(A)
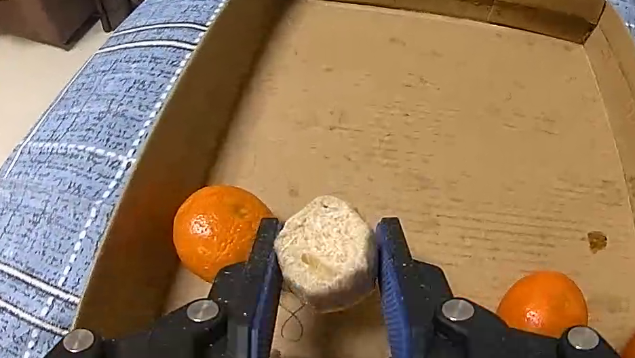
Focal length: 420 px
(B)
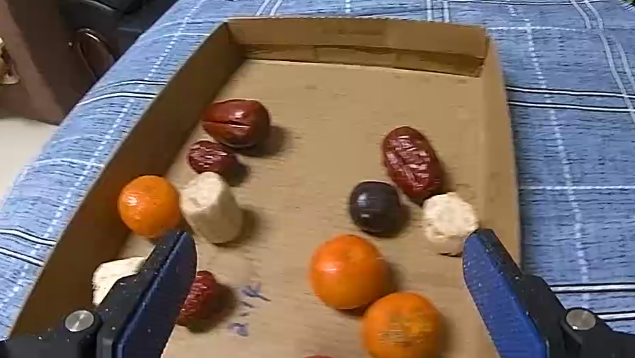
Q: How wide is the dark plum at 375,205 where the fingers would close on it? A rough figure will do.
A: 30 millimetres.
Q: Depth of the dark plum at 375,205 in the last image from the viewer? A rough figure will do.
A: 196 millimetres.
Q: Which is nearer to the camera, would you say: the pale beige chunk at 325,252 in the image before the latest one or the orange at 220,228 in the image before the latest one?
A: The pale beige chunk.
